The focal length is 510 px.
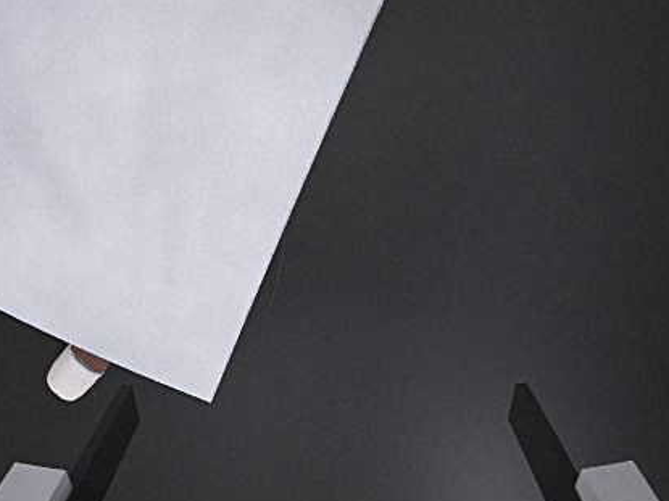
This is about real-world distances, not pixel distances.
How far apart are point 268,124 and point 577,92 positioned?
0.110 meters

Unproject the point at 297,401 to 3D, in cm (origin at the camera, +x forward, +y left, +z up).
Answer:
(20.5, 1.5, -6.3)

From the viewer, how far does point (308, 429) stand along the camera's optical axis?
210 millimetres

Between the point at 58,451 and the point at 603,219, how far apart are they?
272 mm

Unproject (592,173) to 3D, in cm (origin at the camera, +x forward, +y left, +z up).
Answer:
(17.2, -9.6, 2.9)

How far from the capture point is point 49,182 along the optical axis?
0.463ft

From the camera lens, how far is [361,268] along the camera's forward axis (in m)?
0.184

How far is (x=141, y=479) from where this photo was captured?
0.730 ft

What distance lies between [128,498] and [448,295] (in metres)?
0.192

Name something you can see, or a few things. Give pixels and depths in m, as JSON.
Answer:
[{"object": "box", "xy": [137, 149], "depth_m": 0.139}, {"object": "plug", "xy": [74, 372], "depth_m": 0.182}]

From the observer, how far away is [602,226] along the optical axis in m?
0.179

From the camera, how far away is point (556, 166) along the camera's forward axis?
171 millimetres

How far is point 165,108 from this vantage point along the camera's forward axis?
13.5cm

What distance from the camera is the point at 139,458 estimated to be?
0.217 m
